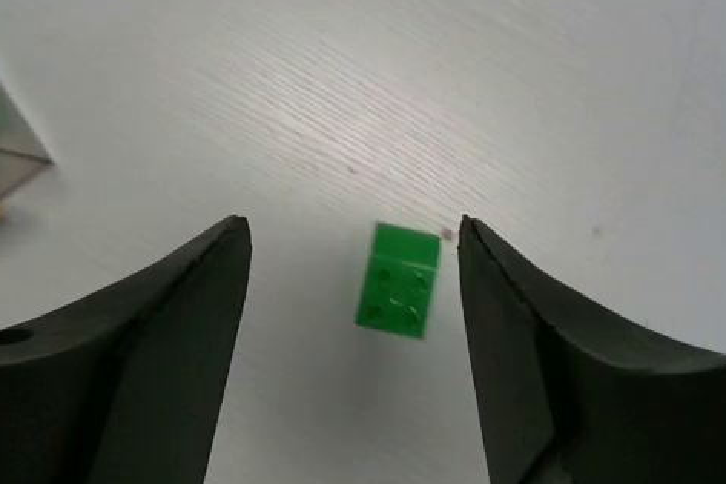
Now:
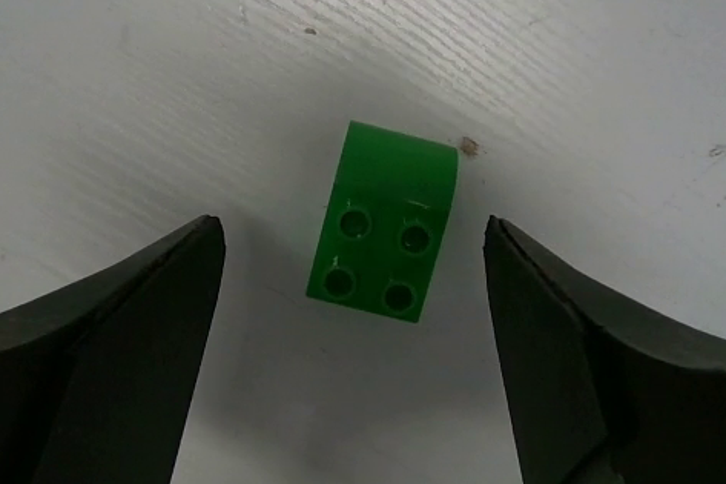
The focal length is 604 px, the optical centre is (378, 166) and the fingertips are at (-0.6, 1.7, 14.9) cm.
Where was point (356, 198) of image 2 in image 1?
[383, 263]
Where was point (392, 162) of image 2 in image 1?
[402, 242]
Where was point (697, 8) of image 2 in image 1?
[579, 153]
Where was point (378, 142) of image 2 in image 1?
[394, 232]
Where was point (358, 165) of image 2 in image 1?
[383, 244]
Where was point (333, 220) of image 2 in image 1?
[370, 276]
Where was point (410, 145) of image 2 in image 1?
[412, 233]
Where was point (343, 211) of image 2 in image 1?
[376, 270]
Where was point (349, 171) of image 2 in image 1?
[378, 248]
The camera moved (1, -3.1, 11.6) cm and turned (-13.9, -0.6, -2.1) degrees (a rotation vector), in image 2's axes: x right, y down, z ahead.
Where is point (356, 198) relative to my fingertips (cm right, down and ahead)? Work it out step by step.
Same point in image 1: (383, 263)
Lens distortion: small
With the camera's turn undone = (383, 263) rotated by (13.9, 0.6, 2.1) degrees = (388, 116)
Parallax in y = 116 - 198 = -82 px
Pixels from centre = 116 - 166 = -50 px
Depth = (focal length × move down - pixels from centre × move ahead) / parallax = (604 × (-3.1) - (-50) × 11.6) / (-82) = (-1872.4 - (-580)) / (-82) = -1292.4 / (-82) = 15.8 cm
Right of the camera = (x - centre x) × depth / focal length = (356 - 378) × 15.8 / 604 = -0.6 cm
Down from the camera = (y - centre y) × depth / focal length = (198 - 166) × 15.8 / 604 = 0.8 cm
Offset = (right, down, depth) - fingertips = (-0.6, 0.8, 15.8) - (-0.6, 1.7, 14.9) = (0.0, -0.9, 0.9) cm
If I closed now, would that point be between the fingertips? maybe
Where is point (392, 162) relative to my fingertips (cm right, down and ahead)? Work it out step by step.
Same point in image 1: (402, 242)
Lens distortion: small
With the camera's turn undone = (402, 242) rotated by (13.9, 0.6, 2.1) degrees = (408, 96)
Parallax in y = 96 - 162 = -66 px
Pixels from centre = 96 - 166 = -70 px
Depth = (focal length × move down - pixels from centre × move ahead) / parallax = (604 × (-3.1) - (-70) × 11.6) / (-66) = (-1872.4 - (-812)) / (-66) = -1060.4 / (-66) = 16.1 cm
Right of the camera = (x - centre x) × depth / focal length = (392 - 378) × 16.1 / 604 = 0.4 cm
Down from the camera = (y - centre y) × depth / focal length = (162 - 166) × 16.1 / 604 = -0.1 cm
Offset = (right, down, depth) - fingertips = (0.4, -0.1, 16.1) - (-0.6, 1.7, 14.9) = (1.0, -1.8, 1.2) cm
If I closed now, would that point be between the fingertips? no
